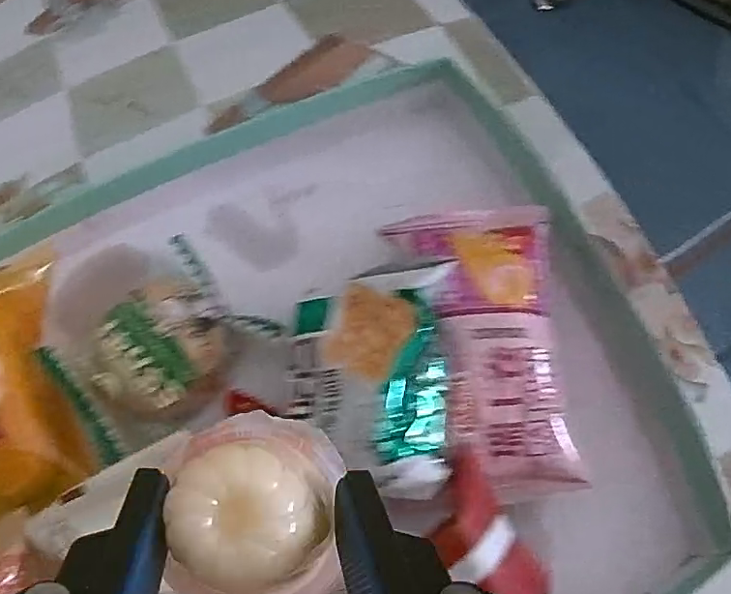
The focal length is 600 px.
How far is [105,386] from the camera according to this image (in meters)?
0.191

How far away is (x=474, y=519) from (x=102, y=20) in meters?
0.335

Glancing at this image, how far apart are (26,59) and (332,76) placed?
193 millimetres

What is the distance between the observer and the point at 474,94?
0.244 metres

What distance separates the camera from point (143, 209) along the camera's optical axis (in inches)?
9.47

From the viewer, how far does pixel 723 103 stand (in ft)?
0.922

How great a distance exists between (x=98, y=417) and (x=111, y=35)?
0.764 feet

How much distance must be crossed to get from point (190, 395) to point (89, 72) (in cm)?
20.9

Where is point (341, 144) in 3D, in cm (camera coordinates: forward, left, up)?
(26.1, 0.9, 6.8)

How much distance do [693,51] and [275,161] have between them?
260 millimetres

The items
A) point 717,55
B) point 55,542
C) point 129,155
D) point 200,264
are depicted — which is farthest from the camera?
point 717,55

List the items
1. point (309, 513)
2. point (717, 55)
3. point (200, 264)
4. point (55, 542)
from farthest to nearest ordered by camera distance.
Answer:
point (717, 55)
point (200, 264)
point (55, 542)
point (309, 513)

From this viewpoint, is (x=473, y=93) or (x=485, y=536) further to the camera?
(x=473, y=93)

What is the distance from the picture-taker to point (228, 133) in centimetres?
23.3

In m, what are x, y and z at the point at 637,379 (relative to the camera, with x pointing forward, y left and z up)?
(0.206, -0.104, -0.029)

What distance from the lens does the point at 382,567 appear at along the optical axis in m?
0.082

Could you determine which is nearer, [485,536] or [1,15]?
[485,536]

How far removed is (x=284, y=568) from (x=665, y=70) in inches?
12.59

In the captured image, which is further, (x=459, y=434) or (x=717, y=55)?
(x=717, y=55)

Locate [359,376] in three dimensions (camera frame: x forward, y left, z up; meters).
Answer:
(0.172, 0.002, -0.023)

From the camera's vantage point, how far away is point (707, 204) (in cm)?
25.2

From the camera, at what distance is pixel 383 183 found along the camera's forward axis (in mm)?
252

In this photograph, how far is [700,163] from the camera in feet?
0.861
